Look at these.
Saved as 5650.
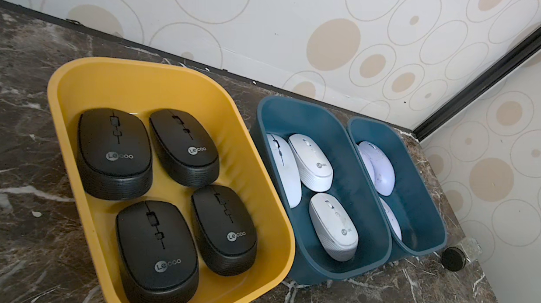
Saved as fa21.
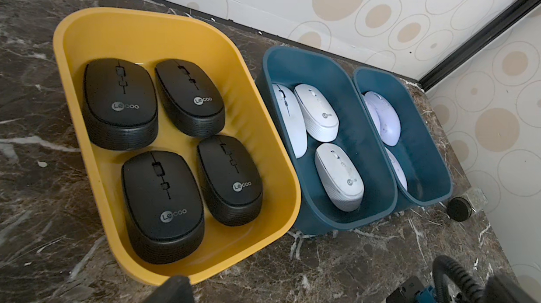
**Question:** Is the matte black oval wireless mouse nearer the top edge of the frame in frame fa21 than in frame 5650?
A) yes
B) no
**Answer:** A)

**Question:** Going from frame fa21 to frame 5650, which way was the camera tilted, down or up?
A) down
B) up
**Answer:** B)

